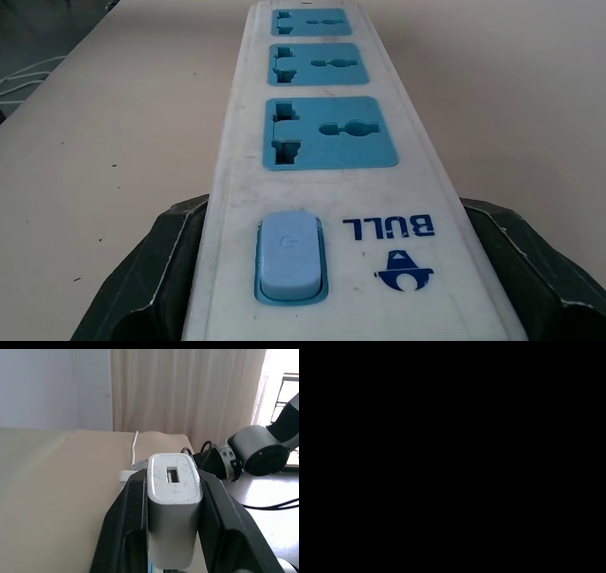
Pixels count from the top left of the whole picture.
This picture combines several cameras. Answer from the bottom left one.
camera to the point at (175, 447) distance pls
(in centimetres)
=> Around 61.8 centimetres
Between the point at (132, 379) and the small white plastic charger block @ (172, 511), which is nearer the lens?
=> The small white plastic charger block @ (172, 511)
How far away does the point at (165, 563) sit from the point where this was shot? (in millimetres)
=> Around 89 millimetres
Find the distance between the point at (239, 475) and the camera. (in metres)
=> Around 0.316 metres
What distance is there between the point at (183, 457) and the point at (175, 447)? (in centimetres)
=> Around 52.7 centimetres
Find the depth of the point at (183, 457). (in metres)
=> Around 0.097 metres
